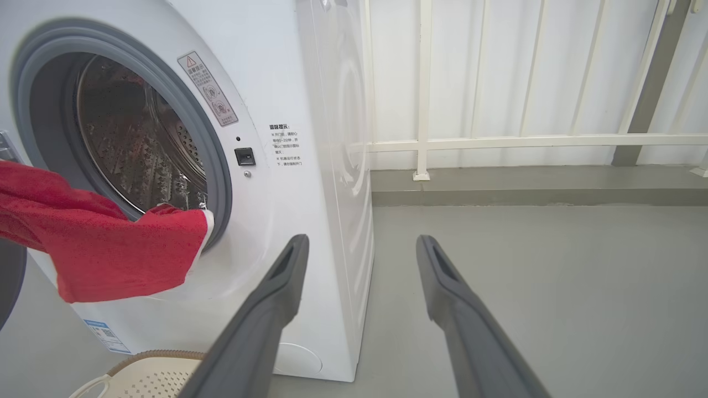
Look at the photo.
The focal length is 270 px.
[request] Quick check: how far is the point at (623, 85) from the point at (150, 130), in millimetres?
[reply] About 1718mm apart.
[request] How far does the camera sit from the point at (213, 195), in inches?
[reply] It's roughly 14in from the lens.
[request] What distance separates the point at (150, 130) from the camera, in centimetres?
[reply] Approximately 69cm.
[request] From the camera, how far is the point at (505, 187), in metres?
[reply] About 1.09m.
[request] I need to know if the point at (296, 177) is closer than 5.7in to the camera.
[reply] Nope.
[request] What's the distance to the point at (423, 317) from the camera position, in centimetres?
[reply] I'd say 66cm.
